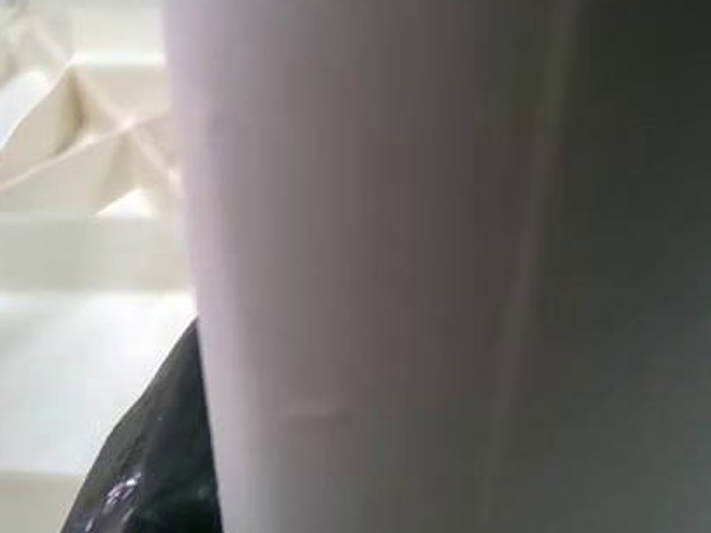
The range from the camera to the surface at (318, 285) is 2.1 in.
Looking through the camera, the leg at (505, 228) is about 1.9 in away.
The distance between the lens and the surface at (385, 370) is 2.1 in.
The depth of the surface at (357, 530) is 2.4 in.
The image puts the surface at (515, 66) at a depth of 1.7 in.
